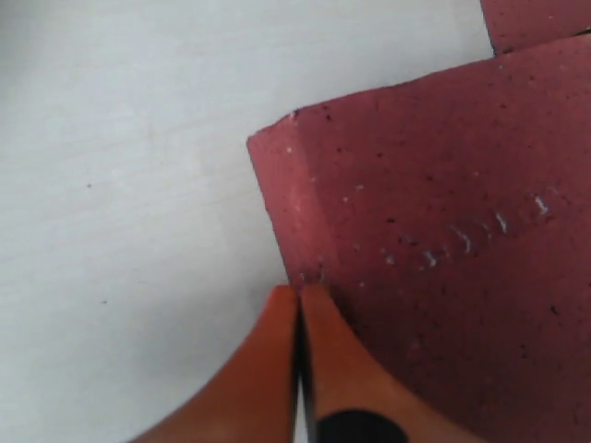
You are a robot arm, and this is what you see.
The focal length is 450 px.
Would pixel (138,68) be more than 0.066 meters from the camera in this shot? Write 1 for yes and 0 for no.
1
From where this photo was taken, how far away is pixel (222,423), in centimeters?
~6.2 centimeters
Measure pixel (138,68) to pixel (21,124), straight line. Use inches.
~1.5 inches
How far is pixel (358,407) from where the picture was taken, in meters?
~0.066 meters
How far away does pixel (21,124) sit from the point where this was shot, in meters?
~0.133 meters
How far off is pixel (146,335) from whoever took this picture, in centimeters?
~14.3 centimeters
